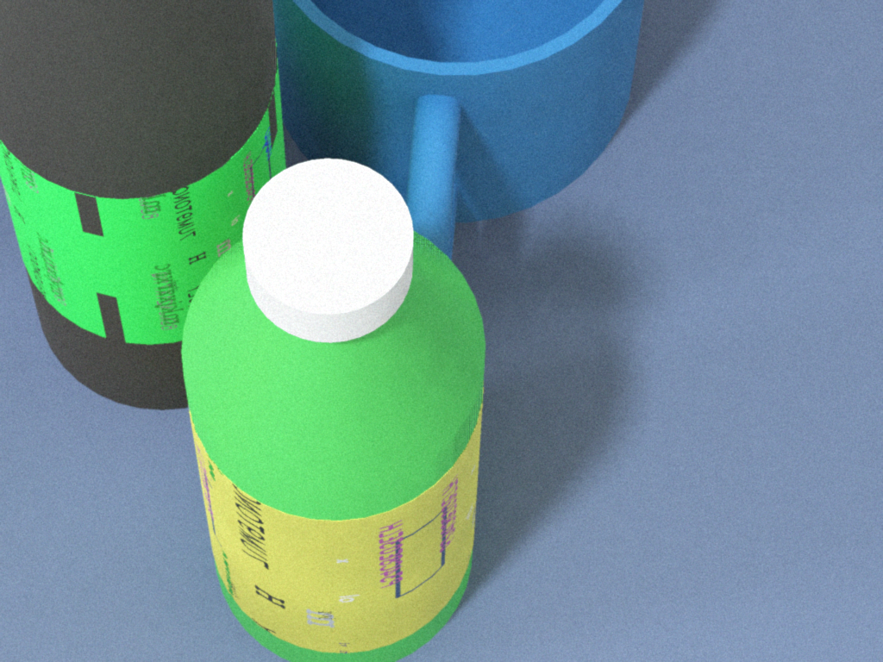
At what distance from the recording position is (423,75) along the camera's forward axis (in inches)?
27.19

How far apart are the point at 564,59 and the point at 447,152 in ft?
0.107

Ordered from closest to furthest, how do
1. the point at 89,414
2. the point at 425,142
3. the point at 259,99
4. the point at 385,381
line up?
the point at 385,381 < the point at 259,99 < the point at 425,142 < the point at 89,414

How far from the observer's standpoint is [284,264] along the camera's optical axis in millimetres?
567

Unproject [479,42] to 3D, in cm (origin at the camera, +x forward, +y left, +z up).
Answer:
(77.3, -0.9, 6.9)

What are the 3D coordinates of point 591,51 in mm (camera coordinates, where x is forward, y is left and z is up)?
(704, -33, 61)

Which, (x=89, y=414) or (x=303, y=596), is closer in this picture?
(x=303, y=596)

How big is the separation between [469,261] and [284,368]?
0.566ft

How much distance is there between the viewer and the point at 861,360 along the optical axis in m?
0.747

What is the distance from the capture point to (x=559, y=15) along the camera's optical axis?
0.776 metres

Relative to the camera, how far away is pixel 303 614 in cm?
68.1

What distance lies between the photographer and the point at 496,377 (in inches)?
29.31

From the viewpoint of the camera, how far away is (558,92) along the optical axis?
2.332 ft

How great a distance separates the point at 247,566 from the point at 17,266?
12.1cm

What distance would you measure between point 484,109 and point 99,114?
0.123 metres

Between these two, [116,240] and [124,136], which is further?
[116,240]

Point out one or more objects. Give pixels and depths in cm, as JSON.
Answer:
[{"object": "bottle", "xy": [336, 419], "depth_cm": 59.4}]

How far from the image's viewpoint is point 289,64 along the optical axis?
0.730 meters
